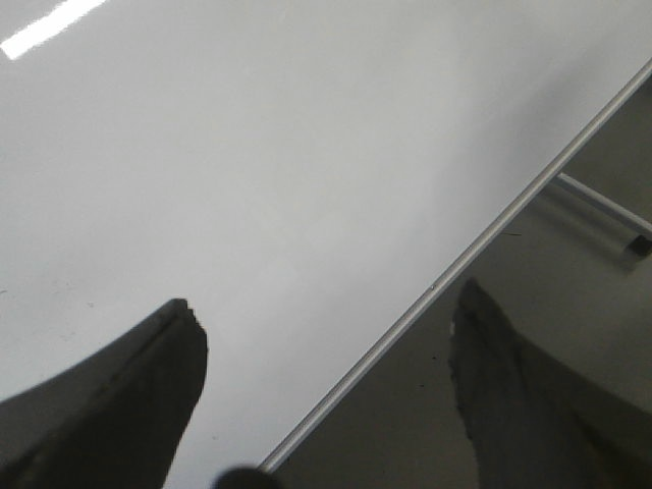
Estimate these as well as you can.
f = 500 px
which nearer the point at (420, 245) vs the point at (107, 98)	The point at (107, 98).
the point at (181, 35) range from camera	342 millimetres.
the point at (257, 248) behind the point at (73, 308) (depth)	62 millimetres.
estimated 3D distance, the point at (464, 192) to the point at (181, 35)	307 millimetres.
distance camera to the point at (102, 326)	357 millimetres.
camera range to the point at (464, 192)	510 millimetres.
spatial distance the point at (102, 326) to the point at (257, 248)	125 millimetres.
